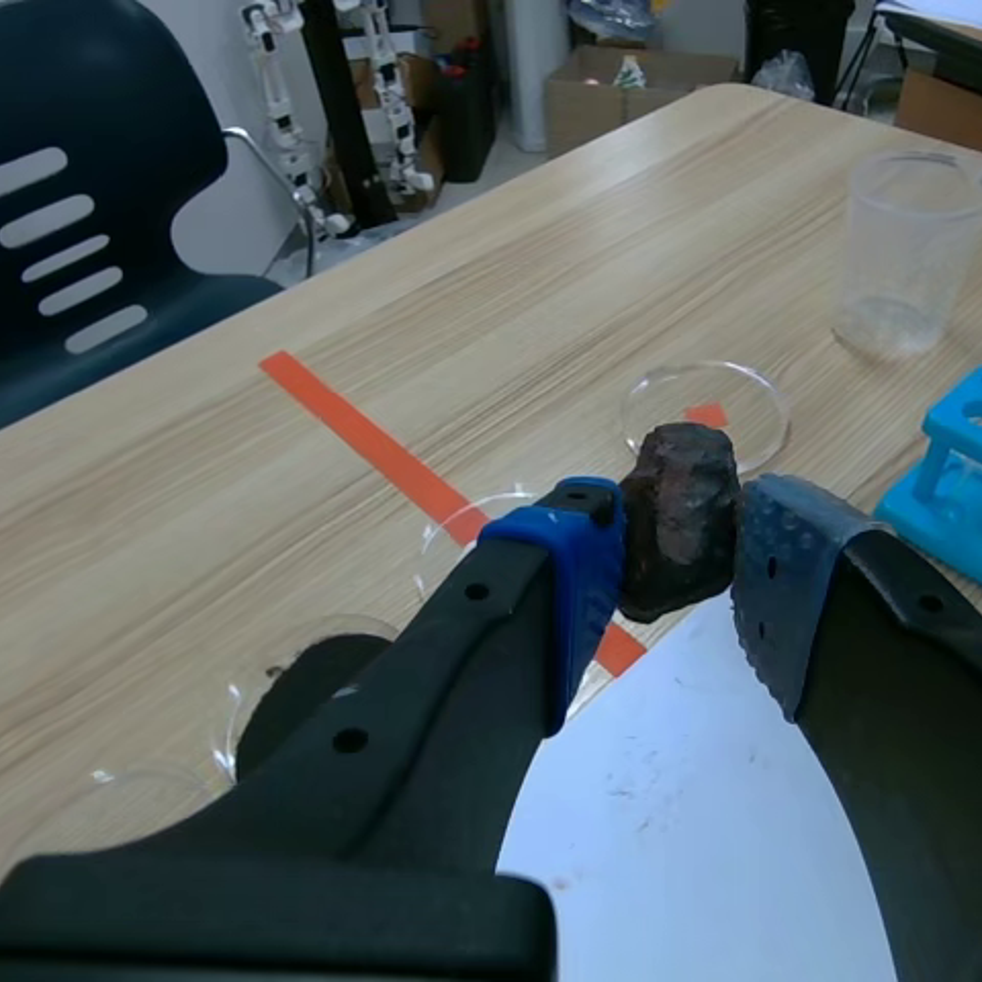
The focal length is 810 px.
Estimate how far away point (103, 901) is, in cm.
5.3
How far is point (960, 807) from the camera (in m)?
0.09
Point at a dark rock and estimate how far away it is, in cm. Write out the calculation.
Pixel: (684, 485)
Opposite edges: (679, 609), (682, 425)
Apparent size = √((682 - 679)² + (609 - 425)²) = 184 px
Real size ≈ 3.6 cm
Distance from the camera = focal length · real size / apparent size = 810 · 3.6 / 184 = 15.8 cm
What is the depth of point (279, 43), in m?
1.55
